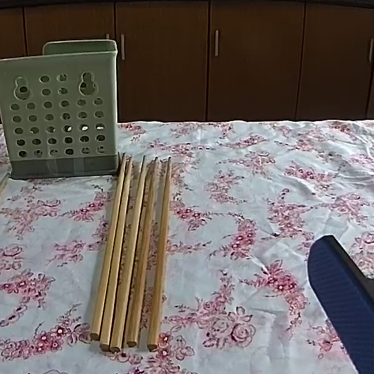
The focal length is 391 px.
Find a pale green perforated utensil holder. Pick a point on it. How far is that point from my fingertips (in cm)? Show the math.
Where the fingertips would meet: pixel (151, 238), depth ≈ 12.9 cm
Pale green perforated utensil holder: pixel (57, 115), depth ≈ 41.2 cm
Ahead = object depth - fingertip depth = 41.2 - 12.9 = 28.3 cm
Right of the fingertips ≈ -9.8 cm
Down from the fingertips ≈ -5.4 cm
Distance = √(ahead² + right² + down²) = √(28.3² + (-9.8)² + (-5.4)²) = 30.4 cm
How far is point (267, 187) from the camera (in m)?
0.420
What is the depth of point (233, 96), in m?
1.653
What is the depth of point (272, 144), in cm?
51.8
